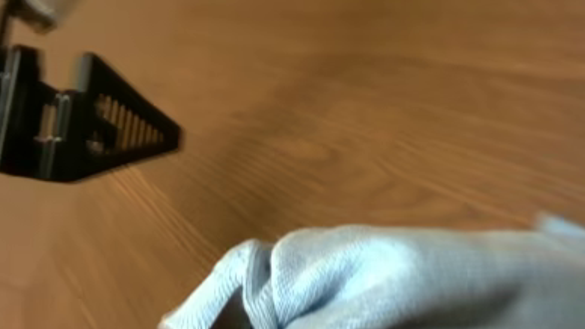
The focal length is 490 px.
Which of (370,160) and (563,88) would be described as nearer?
(563,88)

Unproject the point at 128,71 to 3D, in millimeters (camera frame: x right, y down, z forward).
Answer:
(-256, -145, 746)

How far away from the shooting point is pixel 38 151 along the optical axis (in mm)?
239

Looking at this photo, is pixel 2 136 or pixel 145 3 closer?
pixel 2 136

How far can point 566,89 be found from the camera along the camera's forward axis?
280 millimetres

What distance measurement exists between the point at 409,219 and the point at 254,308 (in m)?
0.250

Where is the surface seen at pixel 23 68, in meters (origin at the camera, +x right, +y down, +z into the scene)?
(-0.134, -0.047, 0.234)

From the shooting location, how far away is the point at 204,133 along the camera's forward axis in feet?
1.806

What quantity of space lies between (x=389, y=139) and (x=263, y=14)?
11.15 inches

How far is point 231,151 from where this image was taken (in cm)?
49.3

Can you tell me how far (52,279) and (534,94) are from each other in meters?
0.660

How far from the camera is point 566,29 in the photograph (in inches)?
11.59

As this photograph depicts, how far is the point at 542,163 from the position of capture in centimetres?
27.4

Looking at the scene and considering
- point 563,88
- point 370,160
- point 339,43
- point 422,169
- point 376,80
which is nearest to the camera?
point 563,88

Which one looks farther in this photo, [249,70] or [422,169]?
[249,70]

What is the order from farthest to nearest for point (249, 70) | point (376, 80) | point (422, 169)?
point (249, 70), point (376, 80), point (422, 169)

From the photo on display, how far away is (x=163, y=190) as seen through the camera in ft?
1.841

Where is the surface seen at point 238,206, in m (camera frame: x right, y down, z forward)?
(-0.049, 0.037, 0.448)

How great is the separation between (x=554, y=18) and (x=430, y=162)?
0.116 metres

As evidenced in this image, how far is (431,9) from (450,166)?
0.452 ft

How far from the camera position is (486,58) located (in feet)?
1.071

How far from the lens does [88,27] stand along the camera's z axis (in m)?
0.691

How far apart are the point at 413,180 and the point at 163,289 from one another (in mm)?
280
